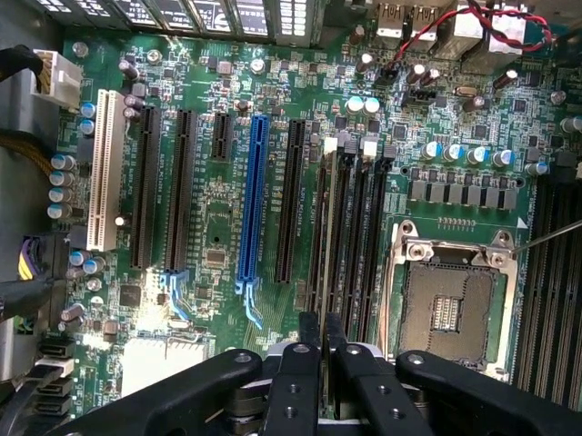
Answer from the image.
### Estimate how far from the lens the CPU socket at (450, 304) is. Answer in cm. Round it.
20

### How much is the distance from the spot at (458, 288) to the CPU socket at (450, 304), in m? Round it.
0.01

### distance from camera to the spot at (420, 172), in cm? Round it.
20

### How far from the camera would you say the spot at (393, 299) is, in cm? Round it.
20

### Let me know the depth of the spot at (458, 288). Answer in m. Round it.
0.20

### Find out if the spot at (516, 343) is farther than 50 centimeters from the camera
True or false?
False

